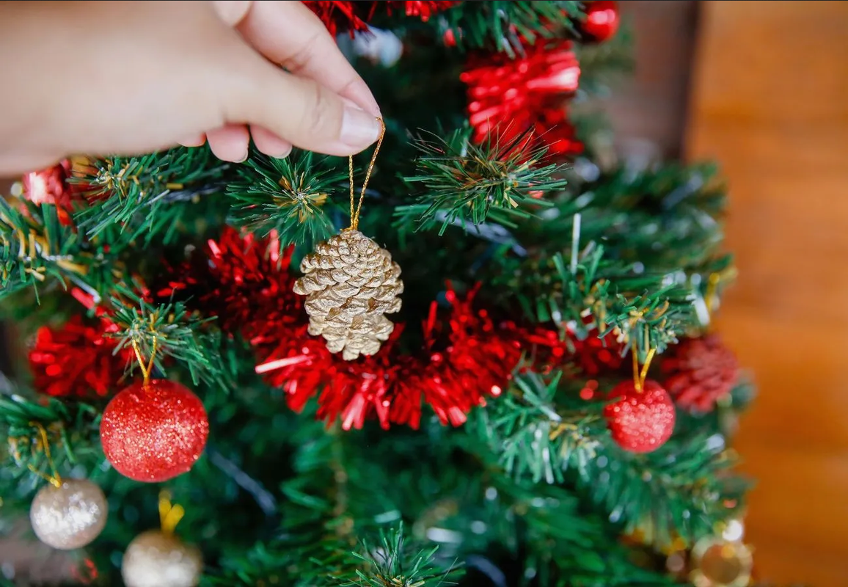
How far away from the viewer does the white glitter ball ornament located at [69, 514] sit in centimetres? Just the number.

29.0

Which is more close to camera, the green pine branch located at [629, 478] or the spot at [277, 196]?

spot at [277, 196]

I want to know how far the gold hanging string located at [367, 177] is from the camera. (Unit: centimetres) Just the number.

25.0

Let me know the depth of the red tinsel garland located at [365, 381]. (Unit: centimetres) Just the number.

27.2

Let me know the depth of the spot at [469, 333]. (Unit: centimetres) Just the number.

28.5

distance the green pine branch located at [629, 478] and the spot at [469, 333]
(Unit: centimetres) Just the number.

10.3

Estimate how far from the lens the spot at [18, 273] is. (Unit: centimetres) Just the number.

26.7

